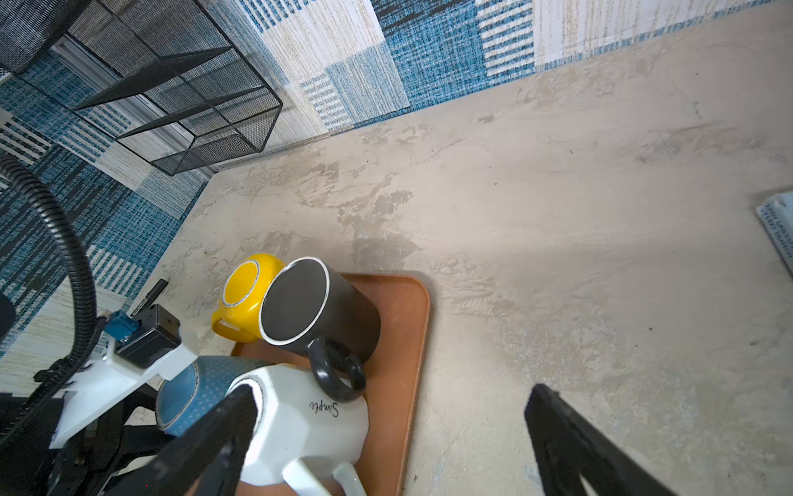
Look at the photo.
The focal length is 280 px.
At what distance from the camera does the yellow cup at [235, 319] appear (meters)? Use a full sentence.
From the viewpoint of this photo, the yellow cup at [235, 319] is 0.28 m away.
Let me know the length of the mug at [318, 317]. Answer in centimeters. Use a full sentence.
The span of the mug at [318, 317] along its longest direction is 12 cm.
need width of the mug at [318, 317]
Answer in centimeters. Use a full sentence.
The real-world width of the mug at [318, 317] is close to 7 cm.
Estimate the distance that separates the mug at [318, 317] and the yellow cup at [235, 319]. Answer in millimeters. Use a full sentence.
Measured in 3D, the distance from the mug at [318, 317] to the yellow cup at [235, 319] is 111 mm.
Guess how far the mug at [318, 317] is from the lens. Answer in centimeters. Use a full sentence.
The camera sees the mug at [318, 317] at a depth of 23 cm.
